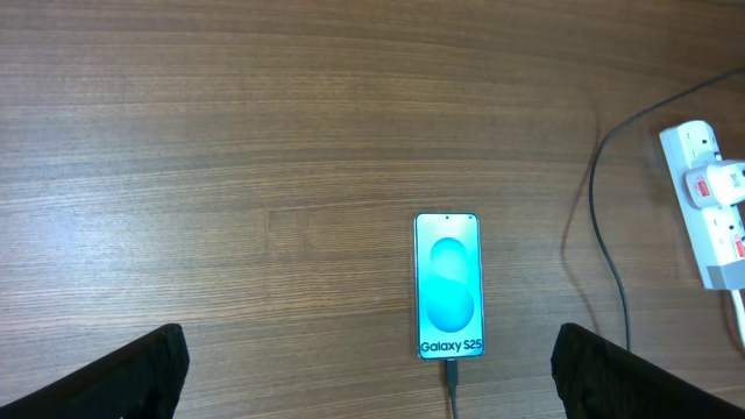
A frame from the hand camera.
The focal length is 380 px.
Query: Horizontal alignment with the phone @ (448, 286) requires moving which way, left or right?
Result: right
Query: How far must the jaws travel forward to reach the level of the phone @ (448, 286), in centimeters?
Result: roughly 24.0 cm
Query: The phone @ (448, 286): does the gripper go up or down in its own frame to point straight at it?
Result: down
